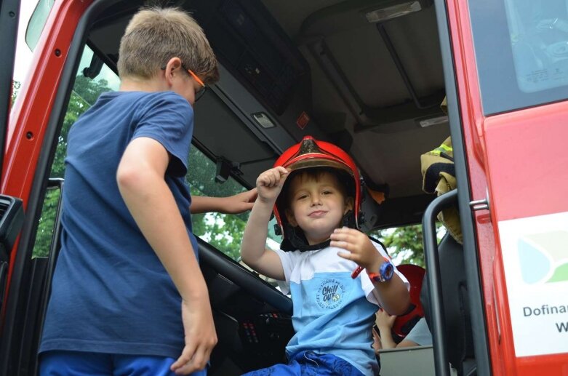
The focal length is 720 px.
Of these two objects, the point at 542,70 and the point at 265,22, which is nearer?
the point at 542,70

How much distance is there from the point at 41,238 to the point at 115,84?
99 centimetres

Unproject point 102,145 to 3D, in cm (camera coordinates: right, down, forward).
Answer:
(-46, -11, 181)

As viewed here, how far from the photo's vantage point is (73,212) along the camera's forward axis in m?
1.83

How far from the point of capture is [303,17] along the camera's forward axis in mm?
3193

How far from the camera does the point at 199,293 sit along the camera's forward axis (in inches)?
63.4

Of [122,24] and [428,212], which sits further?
[122,24]

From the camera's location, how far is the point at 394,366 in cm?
258

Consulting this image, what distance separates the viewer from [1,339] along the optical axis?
1917mm

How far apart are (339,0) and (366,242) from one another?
134 cm

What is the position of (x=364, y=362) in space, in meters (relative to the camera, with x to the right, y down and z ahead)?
(0.26, 0.57, 2.34)

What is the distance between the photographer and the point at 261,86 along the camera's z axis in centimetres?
321

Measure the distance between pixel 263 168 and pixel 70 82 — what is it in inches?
57.9

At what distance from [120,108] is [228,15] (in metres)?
1.19

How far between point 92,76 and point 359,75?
1356 millimetres

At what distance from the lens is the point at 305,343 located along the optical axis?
7.70 ft

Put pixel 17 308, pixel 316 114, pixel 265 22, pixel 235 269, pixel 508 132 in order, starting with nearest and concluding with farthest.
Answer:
pixel 508 132 → pixel 17 308 → pixel 235 269 → pixel 265 22 → pixel 316 114

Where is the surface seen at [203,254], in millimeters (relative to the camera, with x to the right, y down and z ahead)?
(-288, 239, 2564)

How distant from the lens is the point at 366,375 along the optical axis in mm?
2322

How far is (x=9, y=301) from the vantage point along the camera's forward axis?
1.95 metres

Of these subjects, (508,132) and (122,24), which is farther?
(122,24)

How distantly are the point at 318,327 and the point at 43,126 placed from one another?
1.09 m

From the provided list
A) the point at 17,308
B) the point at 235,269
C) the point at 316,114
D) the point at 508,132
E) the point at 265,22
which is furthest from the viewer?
the point at 316,114
